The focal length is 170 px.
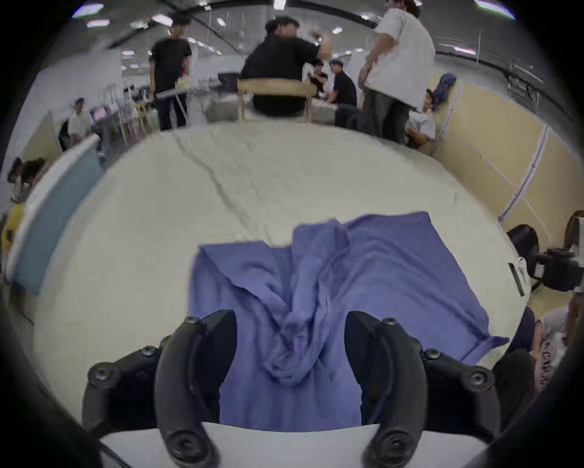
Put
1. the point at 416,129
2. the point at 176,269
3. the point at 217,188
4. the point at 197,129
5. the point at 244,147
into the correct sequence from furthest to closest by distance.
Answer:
the point at 416,129, the point at 197,129, the point at 244,147, the point at 217,188, the point at 176,269

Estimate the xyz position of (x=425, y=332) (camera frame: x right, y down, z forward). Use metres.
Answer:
(0.207, 0.153, 0.189)

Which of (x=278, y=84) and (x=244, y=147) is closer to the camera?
(x=244, y=147)

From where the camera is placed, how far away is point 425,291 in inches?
9.37

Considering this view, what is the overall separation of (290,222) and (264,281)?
130 millimetres

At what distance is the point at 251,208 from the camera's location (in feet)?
1.058

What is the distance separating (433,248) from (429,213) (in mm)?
149

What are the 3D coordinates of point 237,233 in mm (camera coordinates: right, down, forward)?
(-92, -2, 280)

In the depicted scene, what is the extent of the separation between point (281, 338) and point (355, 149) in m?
0.712

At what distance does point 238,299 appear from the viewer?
19.7 centimetres

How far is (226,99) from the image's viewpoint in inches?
54.28

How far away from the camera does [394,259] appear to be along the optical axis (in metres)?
0.276

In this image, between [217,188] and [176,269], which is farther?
[217,188]

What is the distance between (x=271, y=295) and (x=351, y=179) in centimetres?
37.9

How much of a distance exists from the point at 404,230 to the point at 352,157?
0.342 m

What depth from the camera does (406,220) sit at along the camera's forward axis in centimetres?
35.7

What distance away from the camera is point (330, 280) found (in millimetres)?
236

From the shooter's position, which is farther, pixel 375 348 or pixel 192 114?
pixel 192 114

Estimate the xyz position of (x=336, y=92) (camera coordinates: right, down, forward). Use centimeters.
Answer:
(65.8, -211.6, 195.2)

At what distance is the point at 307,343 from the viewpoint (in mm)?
176

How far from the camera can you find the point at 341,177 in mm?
440

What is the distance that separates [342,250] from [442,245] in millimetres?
287

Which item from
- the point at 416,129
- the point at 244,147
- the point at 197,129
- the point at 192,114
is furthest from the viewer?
the point at 192,114
